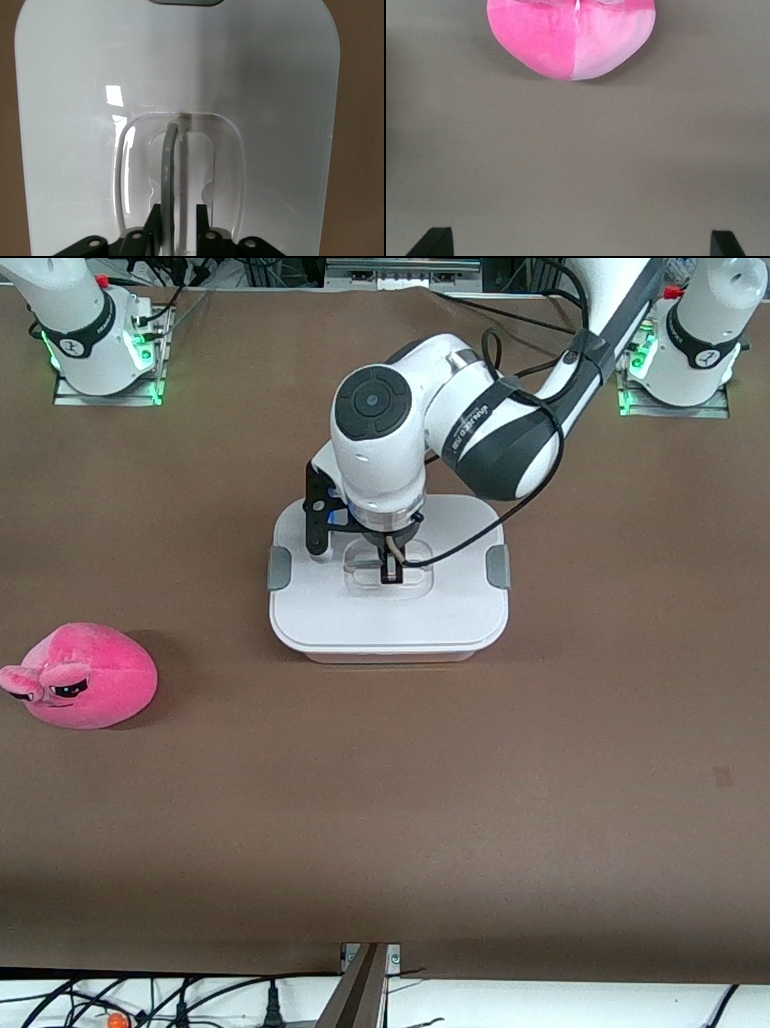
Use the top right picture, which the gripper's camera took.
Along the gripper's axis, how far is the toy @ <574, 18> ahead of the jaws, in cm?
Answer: Around 27 cm
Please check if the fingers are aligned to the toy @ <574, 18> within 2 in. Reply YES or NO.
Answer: NO
